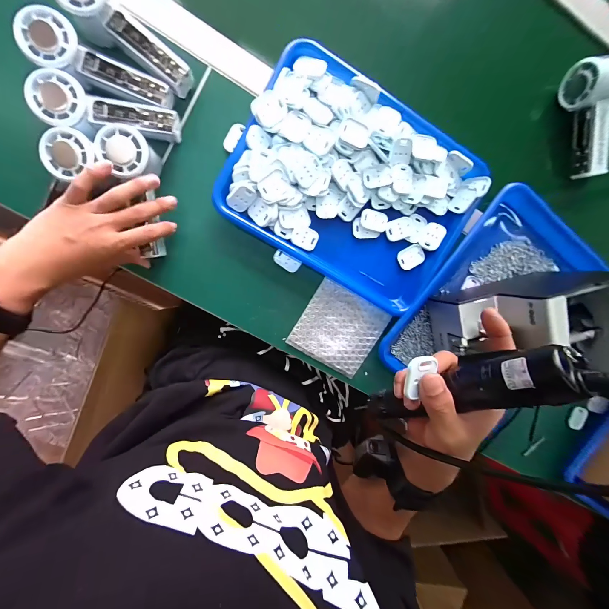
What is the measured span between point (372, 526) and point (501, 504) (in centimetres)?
125.8

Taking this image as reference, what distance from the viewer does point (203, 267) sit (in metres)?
0.44

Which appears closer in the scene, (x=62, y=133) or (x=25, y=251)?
(x=25, y=251)

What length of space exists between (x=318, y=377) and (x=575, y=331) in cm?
36.3

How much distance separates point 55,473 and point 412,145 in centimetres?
52.8

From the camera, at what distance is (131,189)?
32.6cm

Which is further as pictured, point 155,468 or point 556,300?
point 556,300

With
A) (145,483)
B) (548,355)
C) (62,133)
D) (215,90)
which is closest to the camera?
(548,355)

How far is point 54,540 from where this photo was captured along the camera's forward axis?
17.4 centimetres

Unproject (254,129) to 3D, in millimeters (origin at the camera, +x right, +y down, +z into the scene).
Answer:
(-64, -226, 367)

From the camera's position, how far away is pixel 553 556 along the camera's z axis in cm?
103.4

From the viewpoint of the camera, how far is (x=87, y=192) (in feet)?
1.02

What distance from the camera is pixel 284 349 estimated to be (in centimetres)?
44.2

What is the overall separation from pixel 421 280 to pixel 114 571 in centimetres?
44.1

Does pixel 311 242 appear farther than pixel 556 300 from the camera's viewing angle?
Yes

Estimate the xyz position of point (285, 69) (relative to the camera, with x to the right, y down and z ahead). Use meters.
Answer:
(-0.025, -0.296, 0.361)

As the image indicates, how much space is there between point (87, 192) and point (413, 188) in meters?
0.41

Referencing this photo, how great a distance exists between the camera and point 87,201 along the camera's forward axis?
314 millimetres

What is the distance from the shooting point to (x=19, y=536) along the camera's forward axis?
171mm

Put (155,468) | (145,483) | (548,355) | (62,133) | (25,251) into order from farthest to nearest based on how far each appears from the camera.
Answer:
(62,133) > (25,251) > (155,468) > (145,483) > (548,355)

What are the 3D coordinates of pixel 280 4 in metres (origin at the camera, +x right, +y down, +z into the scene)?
(-0.078, -0.975, 0.936)

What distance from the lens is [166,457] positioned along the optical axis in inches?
10.82

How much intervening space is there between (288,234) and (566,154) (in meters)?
0.44
